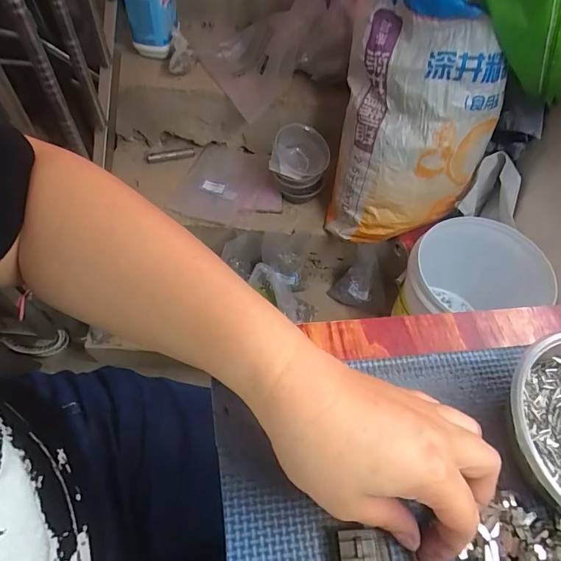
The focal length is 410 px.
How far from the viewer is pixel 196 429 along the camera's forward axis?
41.0cm

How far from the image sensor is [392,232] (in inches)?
35.18

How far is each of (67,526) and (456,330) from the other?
29.6 cm

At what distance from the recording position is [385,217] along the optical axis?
34.21 inches

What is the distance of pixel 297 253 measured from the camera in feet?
3.386

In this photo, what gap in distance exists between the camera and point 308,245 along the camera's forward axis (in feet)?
3.326

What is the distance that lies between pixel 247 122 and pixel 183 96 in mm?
171

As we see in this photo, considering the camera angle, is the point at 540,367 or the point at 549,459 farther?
the point at 540,367

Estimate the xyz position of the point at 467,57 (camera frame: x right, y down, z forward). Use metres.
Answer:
(0.313, -0.375, 0.688)

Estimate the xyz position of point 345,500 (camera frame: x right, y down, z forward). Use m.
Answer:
(0.030, 0.100, 0.186)

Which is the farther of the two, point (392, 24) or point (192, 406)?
point (392, 24)

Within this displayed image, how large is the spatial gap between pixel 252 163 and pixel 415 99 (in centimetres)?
46.9

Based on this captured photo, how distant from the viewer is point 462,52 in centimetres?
68.6

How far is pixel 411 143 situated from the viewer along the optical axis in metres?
0.780

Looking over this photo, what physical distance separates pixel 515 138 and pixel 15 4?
0.965 m

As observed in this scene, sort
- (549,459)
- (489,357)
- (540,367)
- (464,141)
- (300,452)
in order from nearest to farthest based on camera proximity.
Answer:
(300,452), (549,459), (540,367), (489,357), (464,141)

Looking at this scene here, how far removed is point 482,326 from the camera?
0.310m

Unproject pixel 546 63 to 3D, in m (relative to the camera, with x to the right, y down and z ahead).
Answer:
(0.433, -0.353, 0.667)

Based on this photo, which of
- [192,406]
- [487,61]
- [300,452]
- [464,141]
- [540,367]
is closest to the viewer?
[300,452]

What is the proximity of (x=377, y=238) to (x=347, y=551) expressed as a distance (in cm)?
76.6

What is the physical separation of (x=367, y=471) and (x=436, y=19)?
2.504 feet

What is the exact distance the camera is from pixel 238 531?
220 mm

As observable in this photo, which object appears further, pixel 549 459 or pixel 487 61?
pixel 487 61
